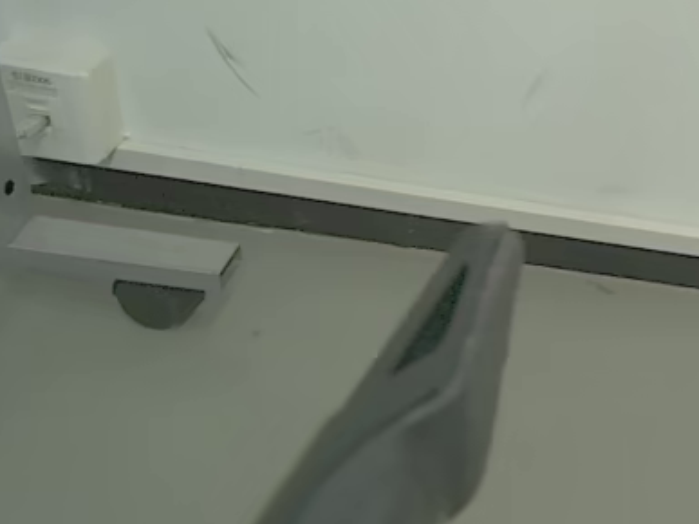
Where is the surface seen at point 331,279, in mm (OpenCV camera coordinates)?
(-12, 15, 868)

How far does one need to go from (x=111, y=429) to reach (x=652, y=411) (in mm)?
409

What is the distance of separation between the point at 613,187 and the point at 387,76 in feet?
0.733

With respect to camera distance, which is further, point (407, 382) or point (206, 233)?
point (206, 233)

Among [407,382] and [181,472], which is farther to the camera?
[181,472]

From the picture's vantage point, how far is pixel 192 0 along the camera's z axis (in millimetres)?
808

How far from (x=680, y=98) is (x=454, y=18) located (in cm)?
20.3

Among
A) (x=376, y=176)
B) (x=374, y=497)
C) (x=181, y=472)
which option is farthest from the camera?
(x=376, y=176)

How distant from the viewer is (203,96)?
2.840ft

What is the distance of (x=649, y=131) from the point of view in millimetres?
743

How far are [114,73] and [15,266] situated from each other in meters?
0.185

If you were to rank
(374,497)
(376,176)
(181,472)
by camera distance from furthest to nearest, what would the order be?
1. (376,176)
2. (181,472)
3. (374,497)

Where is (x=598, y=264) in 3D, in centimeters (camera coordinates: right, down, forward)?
(23.3, 0.5, 83.8)

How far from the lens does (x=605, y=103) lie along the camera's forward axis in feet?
2.432

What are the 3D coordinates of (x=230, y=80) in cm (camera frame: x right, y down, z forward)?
(-9.9, -16.1, 84.5)

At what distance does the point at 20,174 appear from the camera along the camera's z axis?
2.605 feet

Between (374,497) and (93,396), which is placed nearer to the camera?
(374,497)

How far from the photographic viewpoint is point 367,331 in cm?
80.9

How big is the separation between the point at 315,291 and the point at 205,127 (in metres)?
0.182

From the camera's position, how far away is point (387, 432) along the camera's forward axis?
0.276ft

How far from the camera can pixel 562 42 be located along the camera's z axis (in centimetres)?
71.9

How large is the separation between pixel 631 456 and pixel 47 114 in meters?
0.568

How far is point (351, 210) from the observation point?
34.75 inches
